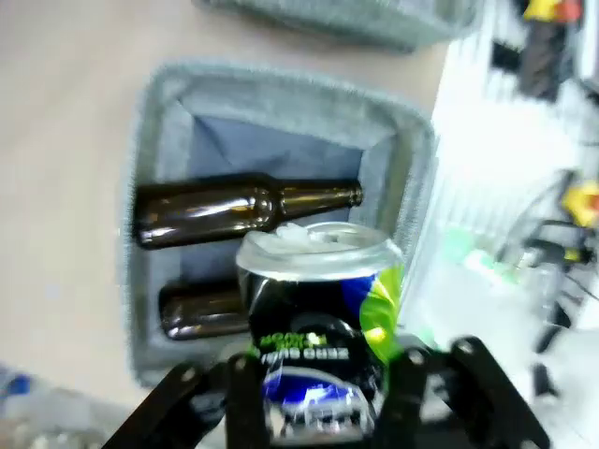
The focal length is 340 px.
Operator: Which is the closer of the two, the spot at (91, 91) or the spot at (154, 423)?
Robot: The spot at (154, 423), by the look of it.
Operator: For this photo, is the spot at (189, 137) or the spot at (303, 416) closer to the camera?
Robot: The spot at (303, 416), I think.
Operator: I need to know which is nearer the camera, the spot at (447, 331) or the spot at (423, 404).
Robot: Going with the spot at (423, 404).
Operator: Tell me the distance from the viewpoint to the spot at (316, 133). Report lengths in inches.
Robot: Maybe 11.5 inches.
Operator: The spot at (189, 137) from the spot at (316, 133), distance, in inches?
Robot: 4.4 inches or so.
